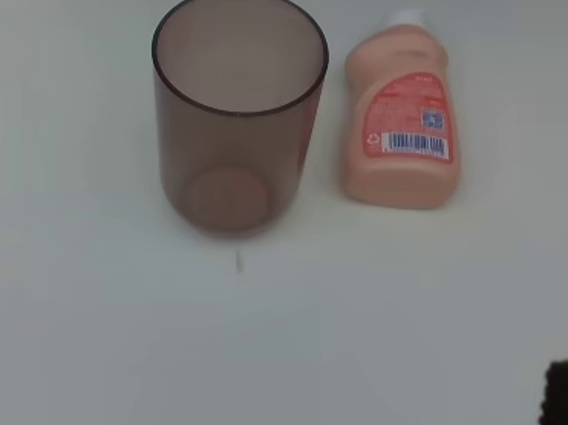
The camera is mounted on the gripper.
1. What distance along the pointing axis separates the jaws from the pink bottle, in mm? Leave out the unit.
282
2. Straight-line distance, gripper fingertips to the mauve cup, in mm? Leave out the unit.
264
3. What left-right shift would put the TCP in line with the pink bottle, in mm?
right by 75
